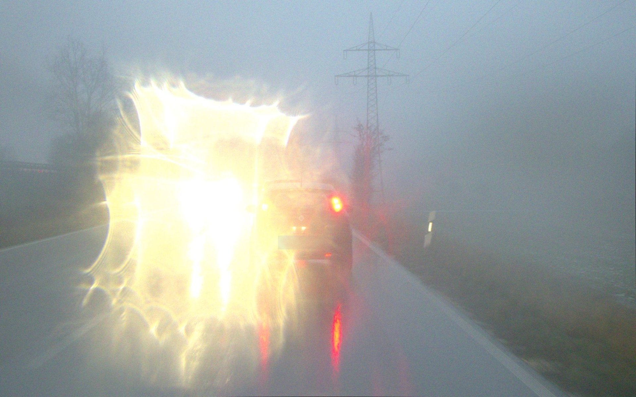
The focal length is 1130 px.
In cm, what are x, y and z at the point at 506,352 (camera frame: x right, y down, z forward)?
(168, 138, 997)

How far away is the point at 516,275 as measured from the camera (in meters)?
16.6

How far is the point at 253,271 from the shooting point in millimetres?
17230

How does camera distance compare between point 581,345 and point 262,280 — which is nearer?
point 581,345

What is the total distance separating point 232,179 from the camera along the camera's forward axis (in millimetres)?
61629

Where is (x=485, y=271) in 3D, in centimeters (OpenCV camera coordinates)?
(261, 117, 1745)

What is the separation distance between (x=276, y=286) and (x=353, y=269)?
1203mm

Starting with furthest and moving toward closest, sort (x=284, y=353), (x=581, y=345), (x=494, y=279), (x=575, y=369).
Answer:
1. (x=284, y=353)
2. (x=494, y=279)
3. (x=581, y=345)
4. (x=575, y=369)

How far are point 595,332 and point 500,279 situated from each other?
5.38 metres

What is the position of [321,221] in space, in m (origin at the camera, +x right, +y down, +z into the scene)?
(0.09, 0.41, 17.30)

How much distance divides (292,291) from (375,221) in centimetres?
165

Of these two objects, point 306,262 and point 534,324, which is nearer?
point 534,324

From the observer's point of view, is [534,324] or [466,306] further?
[466,306]

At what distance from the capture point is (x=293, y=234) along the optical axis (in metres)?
17.3

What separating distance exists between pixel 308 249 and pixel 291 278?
1.68ft

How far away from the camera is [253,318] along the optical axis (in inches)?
678

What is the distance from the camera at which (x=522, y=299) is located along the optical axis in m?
13.0

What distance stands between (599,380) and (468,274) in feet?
29.2

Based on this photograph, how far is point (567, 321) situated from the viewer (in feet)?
36.0

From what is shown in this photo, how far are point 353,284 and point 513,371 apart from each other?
7.90 m

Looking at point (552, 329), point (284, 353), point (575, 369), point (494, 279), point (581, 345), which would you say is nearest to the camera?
point (575, 369)

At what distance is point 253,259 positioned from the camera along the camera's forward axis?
1727 centimetres

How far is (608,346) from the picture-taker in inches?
383
